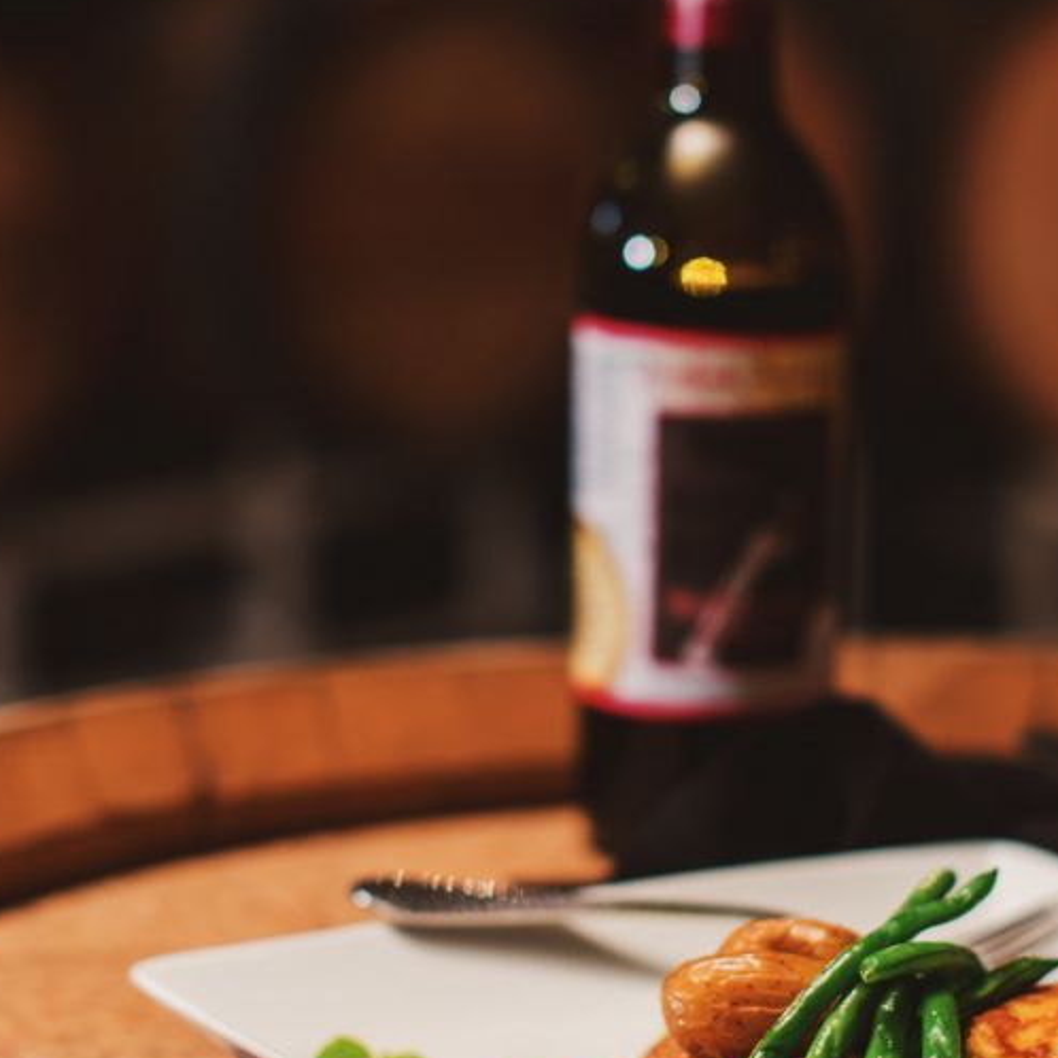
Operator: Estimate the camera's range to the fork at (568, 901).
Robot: 35.8in
